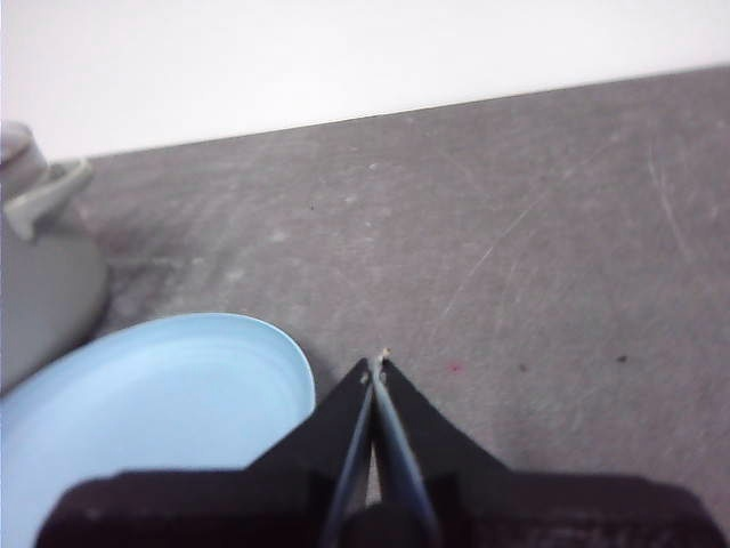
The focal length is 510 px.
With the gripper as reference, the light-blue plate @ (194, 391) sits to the left.
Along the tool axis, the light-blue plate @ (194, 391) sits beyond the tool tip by 0.153 meters.
